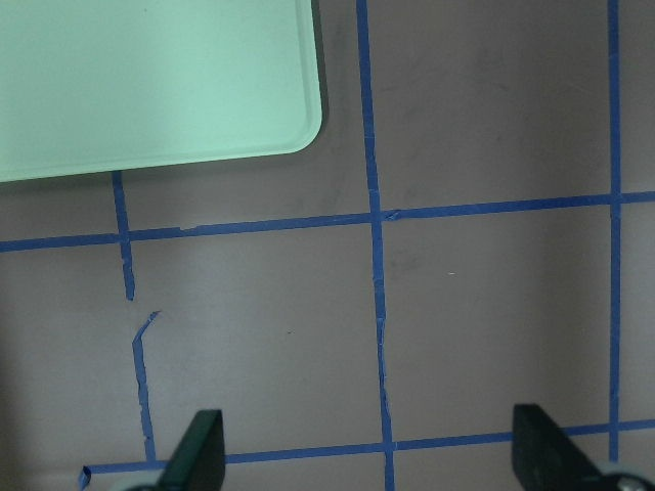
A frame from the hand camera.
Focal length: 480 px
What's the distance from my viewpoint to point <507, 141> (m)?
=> 0.458 metres.
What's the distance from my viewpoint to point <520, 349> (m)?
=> 0.487 metres.
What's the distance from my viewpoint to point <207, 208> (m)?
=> 0.457 metres.
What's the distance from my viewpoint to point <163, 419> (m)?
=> 0.485 metres.
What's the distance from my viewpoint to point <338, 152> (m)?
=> 0.454 metres.
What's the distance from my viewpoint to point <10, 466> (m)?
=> 0.486 metres.
